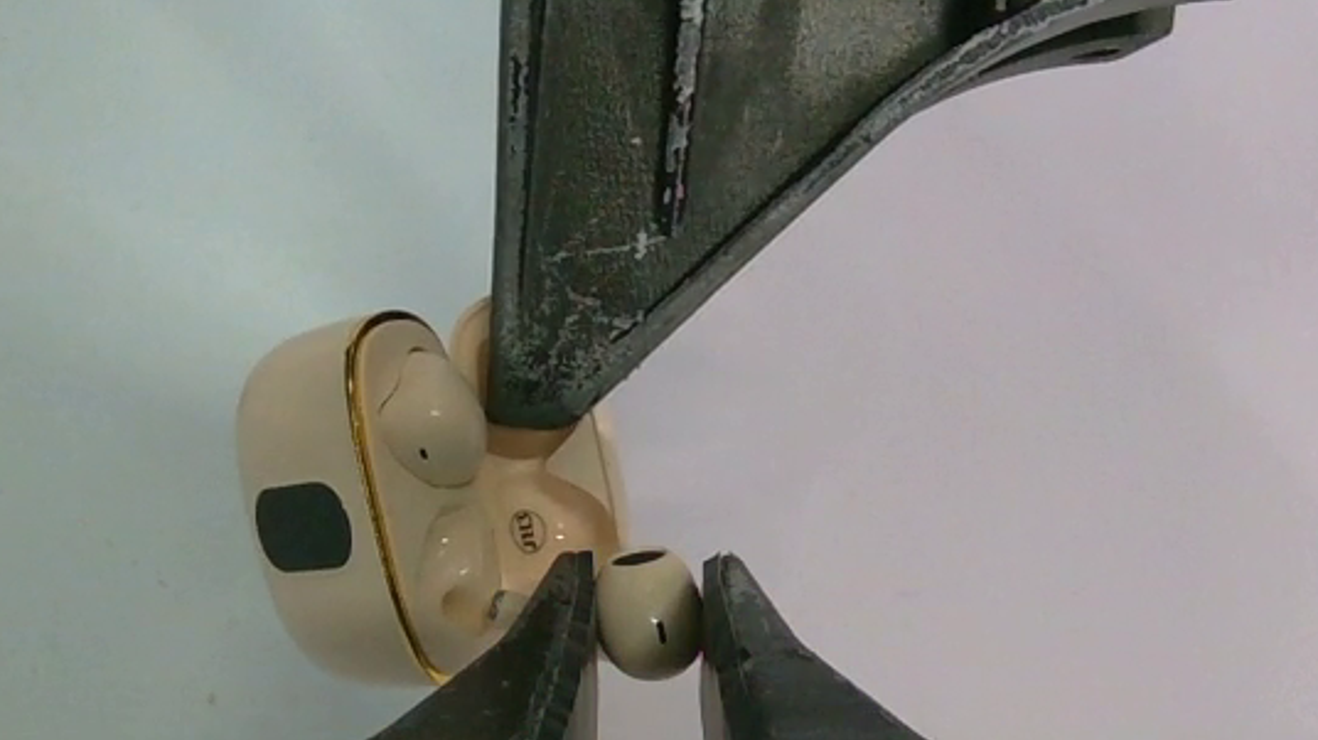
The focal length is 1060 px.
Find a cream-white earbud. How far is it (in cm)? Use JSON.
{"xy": [650, 608], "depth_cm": 14.2}
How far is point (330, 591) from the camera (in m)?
0.150
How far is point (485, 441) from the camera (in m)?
0.152
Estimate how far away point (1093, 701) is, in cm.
57.0
